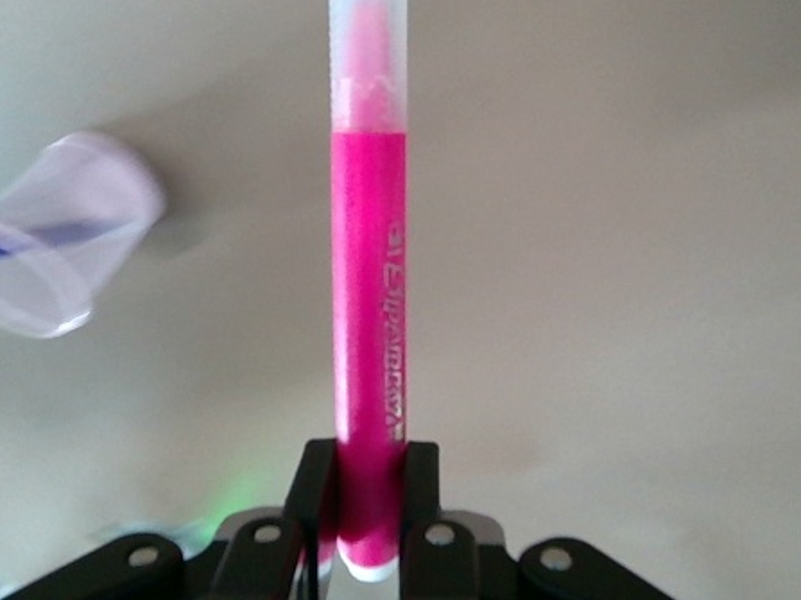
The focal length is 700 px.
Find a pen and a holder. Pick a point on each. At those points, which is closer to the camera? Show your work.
Pen: at (368, 249), depth: about 14.0 cm
Holder: at (56, 235), depth: about 38.8 cm
Depths: 14.0 < 38.8
Answer: pen
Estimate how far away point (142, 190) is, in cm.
43.4
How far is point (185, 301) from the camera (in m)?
0.54
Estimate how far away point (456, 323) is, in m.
0.47
